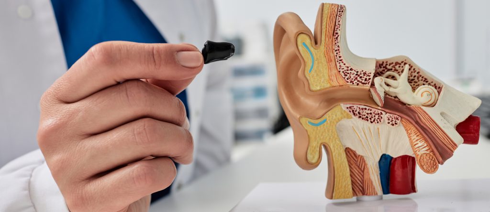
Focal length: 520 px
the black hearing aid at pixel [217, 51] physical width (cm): 0.9
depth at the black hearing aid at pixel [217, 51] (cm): 24.1
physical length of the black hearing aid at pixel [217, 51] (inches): 0.6
